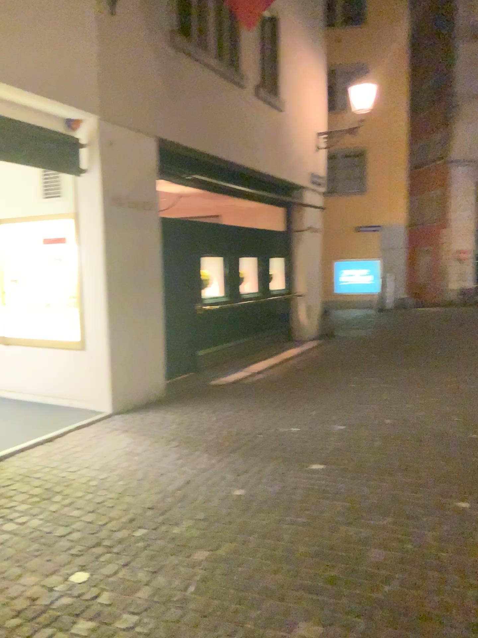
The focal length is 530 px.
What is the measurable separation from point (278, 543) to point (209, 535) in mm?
428

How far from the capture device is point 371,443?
14.7 ft

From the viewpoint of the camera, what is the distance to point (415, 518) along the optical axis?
10.4 feet

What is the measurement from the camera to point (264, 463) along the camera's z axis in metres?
4.23

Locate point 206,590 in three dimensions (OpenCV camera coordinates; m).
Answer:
(-0.15, 1.35, 2.57)

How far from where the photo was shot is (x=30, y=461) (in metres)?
4.35

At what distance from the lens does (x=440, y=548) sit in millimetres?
2840

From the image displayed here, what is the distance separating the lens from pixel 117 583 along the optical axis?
8.84 ft

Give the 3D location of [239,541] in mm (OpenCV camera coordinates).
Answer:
(6, 1307, 3025)

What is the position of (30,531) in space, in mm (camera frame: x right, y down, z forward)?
(-1283, 1348, 3264)

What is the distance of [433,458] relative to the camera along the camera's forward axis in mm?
4090

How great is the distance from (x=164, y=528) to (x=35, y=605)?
34.5 inches

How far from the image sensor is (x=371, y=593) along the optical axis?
2.47 metres

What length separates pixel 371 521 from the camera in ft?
10.4
